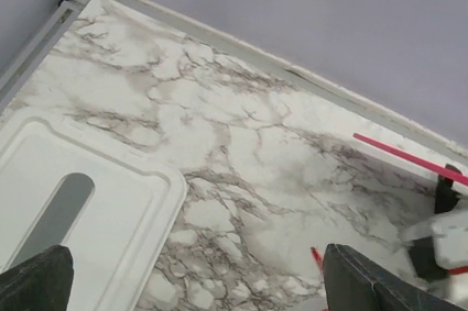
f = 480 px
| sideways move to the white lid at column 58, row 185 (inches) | 6.5 to the left |
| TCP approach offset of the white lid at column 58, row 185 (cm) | 25.2 |
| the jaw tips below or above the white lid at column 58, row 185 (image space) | below |
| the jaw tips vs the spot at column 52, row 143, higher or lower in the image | lower |
